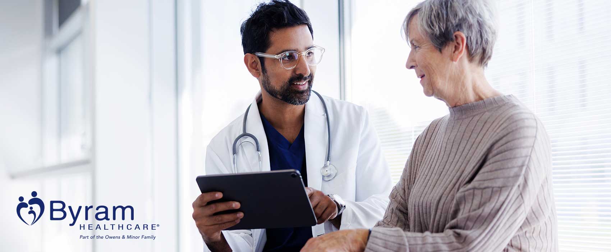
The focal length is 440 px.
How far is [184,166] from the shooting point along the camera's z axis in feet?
7.73

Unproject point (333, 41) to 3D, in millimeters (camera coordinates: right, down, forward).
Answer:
(154, -463, 2412)

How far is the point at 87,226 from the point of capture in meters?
2.15

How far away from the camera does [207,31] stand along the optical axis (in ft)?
7.80

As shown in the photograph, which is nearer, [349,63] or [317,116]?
[317,116]

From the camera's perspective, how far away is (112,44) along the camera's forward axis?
217cm

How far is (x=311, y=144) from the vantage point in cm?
156

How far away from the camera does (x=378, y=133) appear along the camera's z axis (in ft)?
7.14

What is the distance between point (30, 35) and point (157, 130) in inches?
33.3

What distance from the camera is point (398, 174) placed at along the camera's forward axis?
6.72 ft

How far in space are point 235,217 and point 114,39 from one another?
56.0 inches

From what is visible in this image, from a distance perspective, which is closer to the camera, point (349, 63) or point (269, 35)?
point (269, 35)

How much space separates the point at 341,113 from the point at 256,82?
0.91 m

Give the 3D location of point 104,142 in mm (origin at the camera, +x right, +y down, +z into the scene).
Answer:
(-958, 80, 2102)

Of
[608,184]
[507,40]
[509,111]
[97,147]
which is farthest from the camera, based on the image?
[97,147]

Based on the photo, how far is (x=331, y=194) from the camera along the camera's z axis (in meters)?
1.42

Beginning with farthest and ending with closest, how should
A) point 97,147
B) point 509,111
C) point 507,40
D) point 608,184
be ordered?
point 97,147, point 507,40, point 608,184, point 509,111

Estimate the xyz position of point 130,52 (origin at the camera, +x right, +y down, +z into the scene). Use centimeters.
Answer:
(-89, -37, 223)

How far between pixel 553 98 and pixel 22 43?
2.44 metres

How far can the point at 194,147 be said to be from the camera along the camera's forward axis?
2355mm

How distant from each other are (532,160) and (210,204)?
79 centimetres

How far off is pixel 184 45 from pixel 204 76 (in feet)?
0.67

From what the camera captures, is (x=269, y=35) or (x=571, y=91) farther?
(x=269, y=35)
